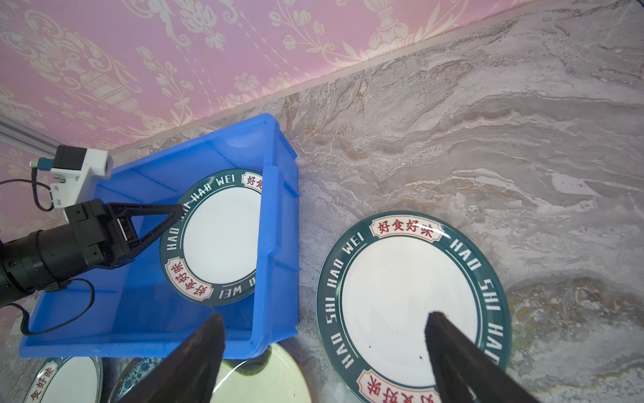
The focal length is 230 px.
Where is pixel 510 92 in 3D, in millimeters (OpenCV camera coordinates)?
(236, -123, 286)

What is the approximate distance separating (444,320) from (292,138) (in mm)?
348

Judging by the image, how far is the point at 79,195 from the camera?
0.899 feet

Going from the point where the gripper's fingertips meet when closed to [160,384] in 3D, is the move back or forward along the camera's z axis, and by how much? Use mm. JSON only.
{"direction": "back", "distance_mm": 30}

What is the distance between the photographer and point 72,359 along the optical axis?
36.8cm

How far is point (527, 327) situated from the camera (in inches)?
8.00

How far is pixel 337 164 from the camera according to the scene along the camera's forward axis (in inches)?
13.27

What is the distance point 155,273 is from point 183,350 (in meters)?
0.388

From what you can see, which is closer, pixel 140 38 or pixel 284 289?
pixel 284 289

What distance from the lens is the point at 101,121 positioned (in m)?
0.545

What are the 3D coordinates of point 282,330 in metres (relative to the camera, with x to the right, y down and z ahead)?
(-0.042, 0.127, 0.229)

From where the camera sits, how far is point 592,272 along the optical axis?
0.202m

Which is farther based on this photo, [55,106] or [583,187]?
[55,106]

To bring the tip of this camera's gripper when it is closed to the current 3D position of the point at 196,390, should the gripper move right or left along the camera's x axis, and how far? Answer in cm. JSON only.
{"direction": "left", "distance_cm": 4.1}

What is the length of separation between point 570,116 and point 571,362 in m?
0.233

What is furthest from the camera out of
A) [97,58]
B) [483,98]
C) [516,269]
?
[97,58]

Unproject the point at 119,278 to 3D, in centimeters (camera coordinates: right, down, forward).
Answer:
(-35.0, 13.2, 38.7)

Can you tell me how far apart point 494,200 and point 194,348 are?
0.292m

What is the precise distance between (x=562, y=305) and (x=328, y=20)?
0.435 meters

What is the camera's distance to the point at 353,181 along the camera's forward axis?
318 mm

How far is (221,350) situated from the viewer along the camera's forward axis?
0.285 feet

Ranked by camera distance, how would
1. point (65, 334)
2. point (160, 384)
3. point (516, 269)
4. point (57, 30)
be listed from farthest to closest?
point (57, 30)
point (65, 334)
point (516, 269)
point (160, 384)

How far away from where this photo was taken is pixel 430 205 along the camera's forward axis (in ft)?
0.889

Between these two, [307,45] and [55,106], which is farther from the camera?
[55,106]

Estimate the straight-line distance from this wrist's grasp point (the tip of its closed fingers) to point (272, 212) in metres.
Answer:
0.145

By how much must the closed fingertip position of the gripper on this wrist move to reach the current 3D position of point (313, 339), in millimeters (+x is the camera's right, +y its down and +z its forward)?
(-11, 104, 167)

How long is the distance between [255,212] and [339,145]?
0.156 m
